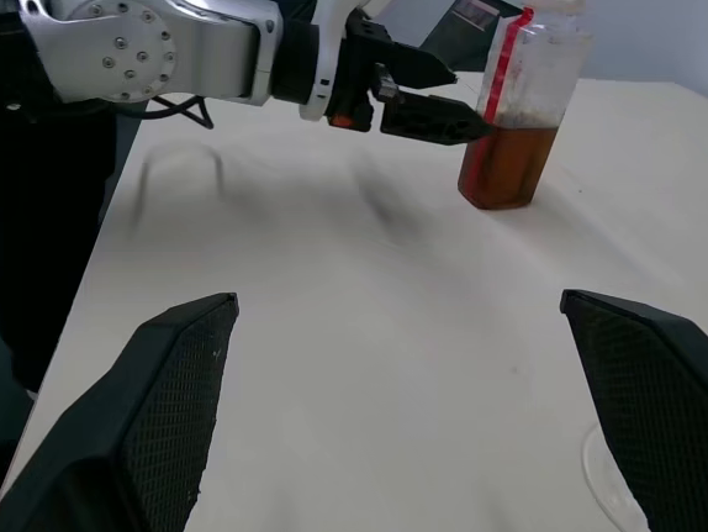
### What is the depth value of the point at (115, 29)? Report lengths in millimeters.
250mm

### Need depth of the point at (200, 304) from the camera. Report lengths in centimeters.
9cm

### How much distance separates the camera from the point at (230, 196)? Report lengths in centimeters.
36cm

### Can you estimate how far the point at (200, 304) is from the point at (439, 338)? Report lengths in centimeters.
19cm

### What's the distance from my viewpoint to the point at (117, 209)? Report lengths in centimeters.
33cm

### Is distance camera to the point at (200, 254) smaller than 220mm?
No

